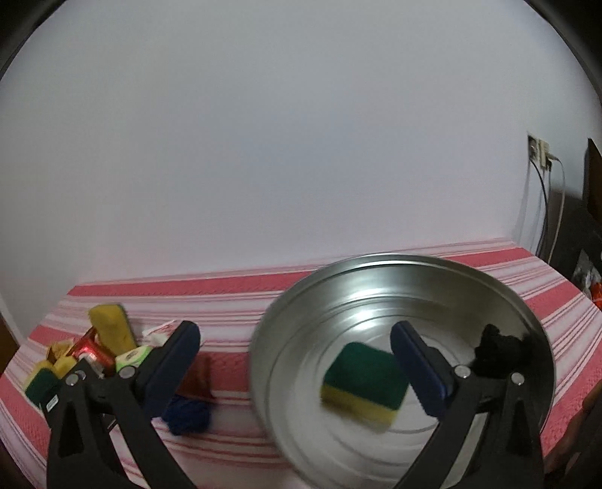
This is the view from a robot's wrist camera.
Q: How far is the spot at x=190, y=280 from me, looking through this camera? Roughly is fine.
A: 38 centimeters
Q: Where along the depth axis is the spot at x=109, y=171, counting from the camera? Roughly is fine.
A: 32 centimeters
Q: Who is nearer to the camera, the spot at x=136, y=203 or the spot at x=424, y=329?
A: the spot at x=424, y=329
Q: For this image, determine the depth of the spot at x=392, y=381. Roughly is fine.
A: 14 centimeters
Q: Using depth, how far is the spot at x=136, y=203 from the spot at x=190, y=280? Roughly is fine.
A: 18 centimeters
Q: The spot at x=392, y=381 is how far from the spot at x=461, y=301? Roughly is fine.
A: 15 centimeters
